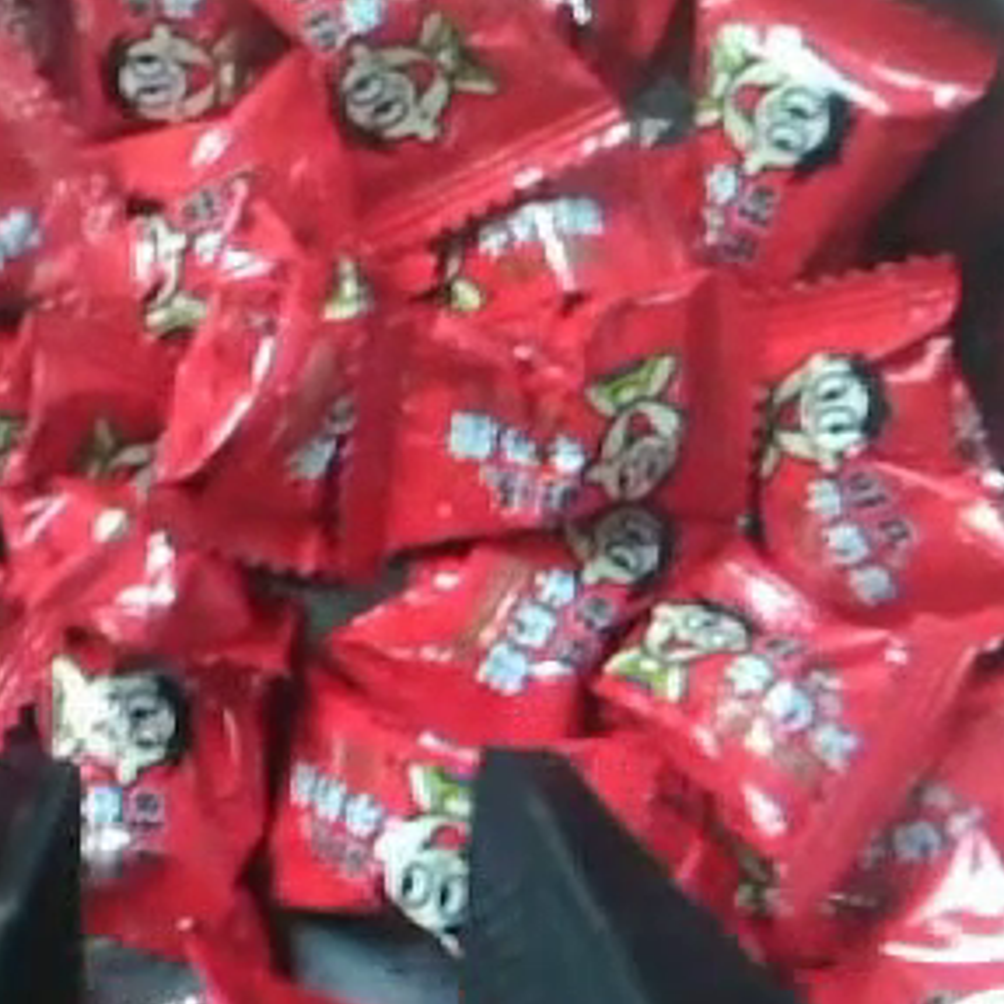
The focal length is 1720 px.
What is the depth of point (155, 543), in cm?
16.1
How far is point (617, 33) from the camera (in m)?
0.18
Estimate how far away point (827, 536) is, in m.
0.17
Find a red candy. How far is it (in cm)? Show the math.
Position in the image: (886, 512)
Edges: (807, 286), (946, 615)
Span in the image = √((946 - 807)² + (615 - 286)²) = 357 px
True span ≈ 3.5 cm
Distance = focal length × true span / span in the image = 1720 × 3.5 / 357 = 16.9 cm
